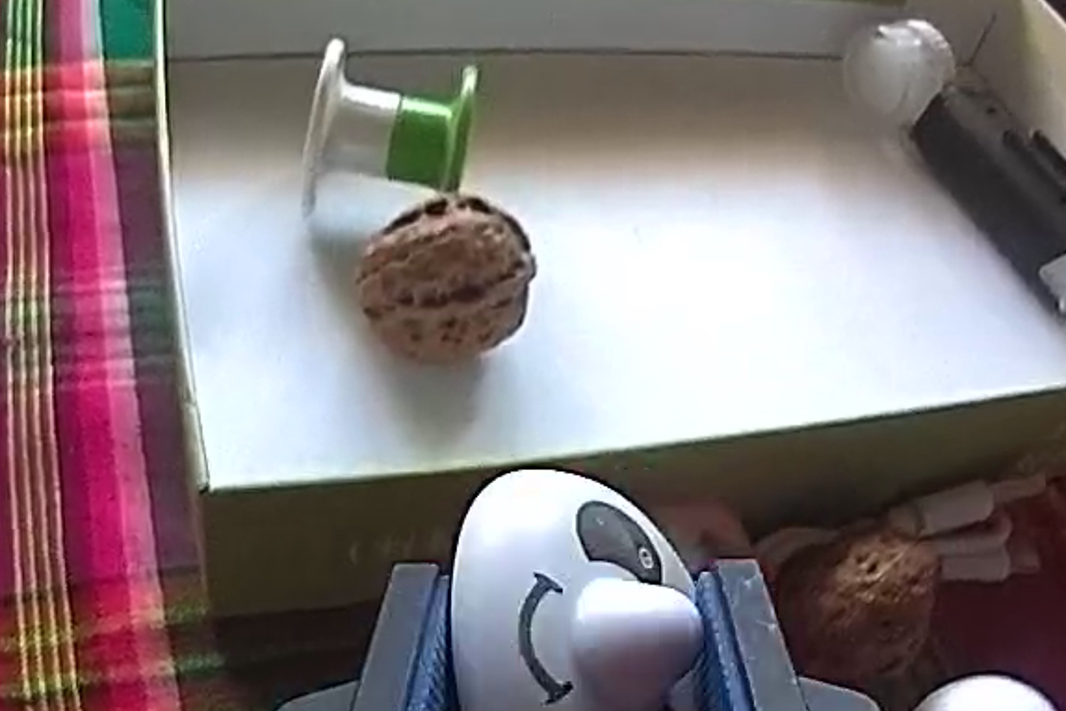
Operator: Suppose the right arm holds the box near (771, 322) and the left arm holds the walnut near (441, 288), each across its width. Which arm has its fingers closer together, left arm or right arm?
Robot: left arm
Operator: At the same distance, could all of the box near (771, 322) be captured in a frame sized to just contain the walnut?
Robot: no
